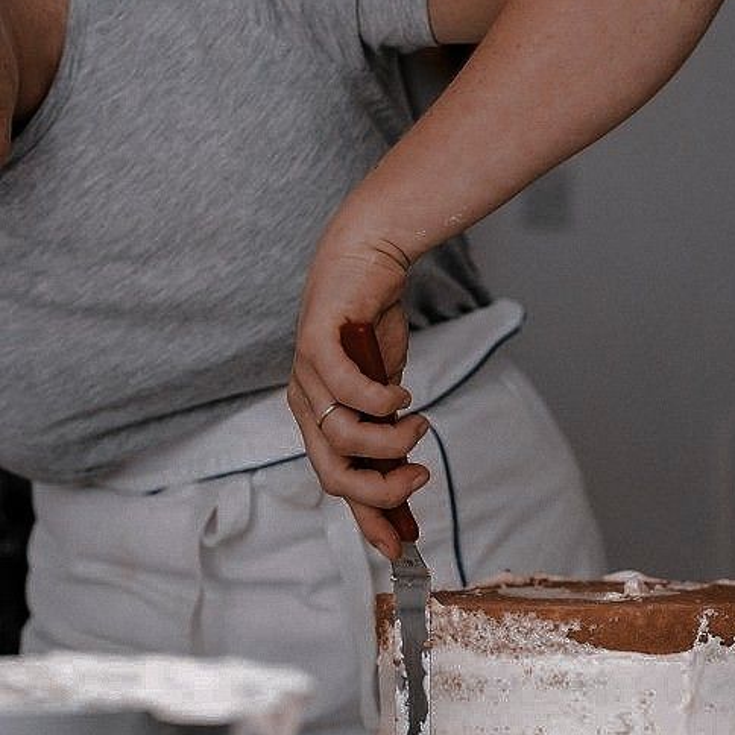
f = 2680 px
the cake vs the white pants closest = cake
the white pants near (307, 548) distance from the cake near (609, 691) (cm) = 45
